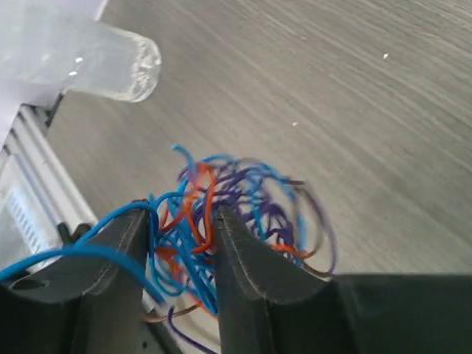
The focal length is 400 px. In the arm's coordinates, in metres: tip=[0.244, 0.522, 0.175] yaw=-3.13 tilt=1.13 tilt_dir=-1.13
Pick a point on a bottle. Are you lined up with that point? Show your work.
Bottle: pixel (10, 36)
Spot straight below the gripper: (339, 209)
Error right in the picture ≈ -0.175 m
Error up in the picture ≈ 0.120 m
Picture right, in the arm's axes = (cos(yaw), sin(yaw)) = (cos(-3.13), sin(-3.13)) = (-1.000, -0.012)
Picture up, in the arm's axes = (-sin(yaw), cos(yaw)) = (0.012, -1.000)
Move = error right · picture right + error up · picture up = -0.175 · (-1.000, -0.012) + 0.120 · (0.012, -1.000) = (0.176, -0.118) m
Target = tip + move = (0.244, 0.522) + (0.176, -0.118) = (0.420, 0.404) m
Length of the move = √(0.176² + (-0.118)²) = 0.212 m
Lined up (within 0.02 m)? 0.212 ≥ 0.02, so no
